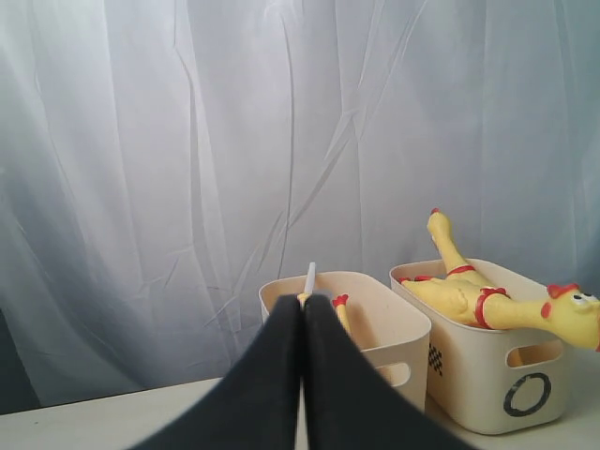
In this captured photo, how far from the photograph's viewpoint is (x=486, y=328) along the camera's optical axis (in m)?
0.528

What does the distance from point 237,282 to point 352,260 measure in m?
0.220

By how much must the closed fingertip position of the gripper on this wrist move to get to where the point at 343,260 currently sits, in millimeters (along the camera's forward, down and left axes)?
(752, 75, -83)

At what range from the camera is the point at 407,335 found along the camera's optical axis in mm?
586

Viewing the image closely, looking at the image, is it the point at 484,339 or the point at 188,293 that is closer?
the point at 484,339

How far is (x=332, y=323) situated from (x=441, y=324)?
1.681 ft

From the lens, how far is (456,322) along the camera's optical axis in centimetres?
53.8

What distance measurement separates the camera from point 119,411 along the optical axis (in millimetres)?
632

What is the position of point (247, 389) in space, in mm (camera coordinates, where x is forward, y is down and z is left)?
(74, 30, 8)

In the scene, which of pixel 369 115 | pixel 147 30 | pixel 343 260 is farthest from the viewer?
pixel 343 260

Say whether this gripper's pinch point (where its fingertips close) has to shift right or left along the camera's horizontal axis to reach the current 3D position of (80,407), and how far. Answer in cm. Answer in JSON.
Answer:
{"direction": "left", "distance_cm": 30.2}

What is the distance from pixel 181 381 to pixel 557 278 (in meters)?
0.786

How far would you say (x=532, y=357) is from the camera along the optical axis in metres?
0.541

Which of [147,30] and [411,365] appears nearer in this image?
[411,365]

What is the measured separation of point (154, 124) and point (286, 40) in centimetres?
25.6

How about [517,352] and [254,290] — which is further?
[254,290]

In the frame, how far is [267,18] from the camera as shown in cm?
74.8

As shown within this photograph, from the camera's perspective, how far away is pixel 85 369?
2.950 feet

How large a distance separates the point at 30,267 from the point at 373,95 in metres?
0.674

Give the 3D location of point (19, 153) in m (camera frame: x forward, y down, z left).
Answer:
(0.741, -0.080, 0.444)

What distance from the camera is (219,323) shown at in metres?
0.857

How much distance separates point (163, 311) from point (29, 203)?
288 millimetres

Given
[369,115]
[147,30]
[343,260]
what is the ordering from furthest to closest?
[343,260]
[369,115]
[147,30]

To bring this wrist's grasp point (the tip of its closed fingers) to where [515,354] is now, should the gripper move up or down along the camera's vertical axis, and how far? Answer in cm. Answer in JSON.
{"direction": "down", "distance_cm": 14.3}

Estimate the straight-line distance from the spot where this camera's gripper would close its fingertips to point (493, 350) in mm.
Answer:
464

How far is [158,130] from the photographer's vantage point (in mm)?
759

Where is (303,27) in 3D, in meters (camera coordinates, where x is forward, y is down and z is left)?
(0.761, -0.289, -0.007)
